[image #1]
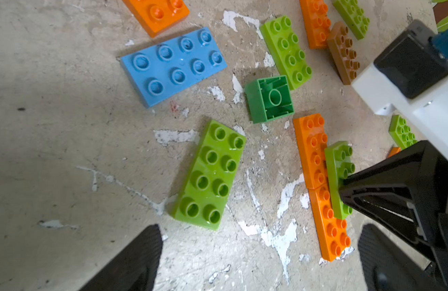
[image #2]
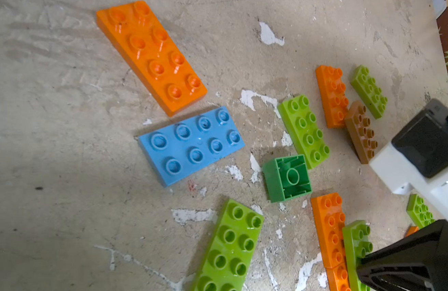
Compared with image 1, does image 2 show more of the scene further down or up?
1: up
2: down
1
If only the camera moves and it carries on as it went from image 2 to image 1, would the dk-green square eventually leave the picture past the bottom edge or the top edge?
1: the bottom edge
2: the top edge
2
